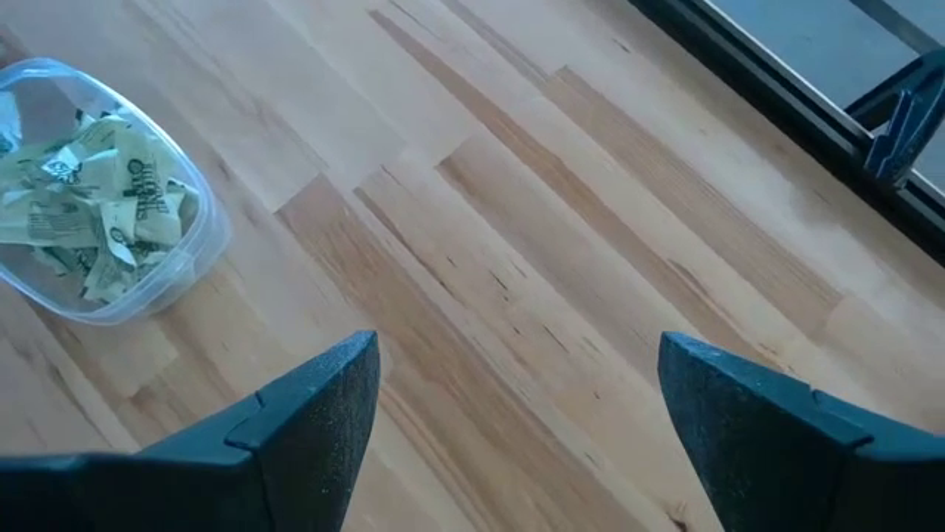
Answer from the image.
<question>Right or left: which way to slide the gripper toward the container located at (53, 89)?
A. left B. right</question>
<answer>A</answer>
<question>How far ahead of your fingertips is the container located at (53, 89), counting only the way the gripper faces?
A. 12.9 cm B. 22.2 cm</question>
<answer>B</answer>
<question>From the wrist camera's point of view, how high or low is the container located at (53, 89) relative to the gripper's aim?
A. up by 5.6 cm B. down by 5.6 cm</question>
<answer>A</answer>
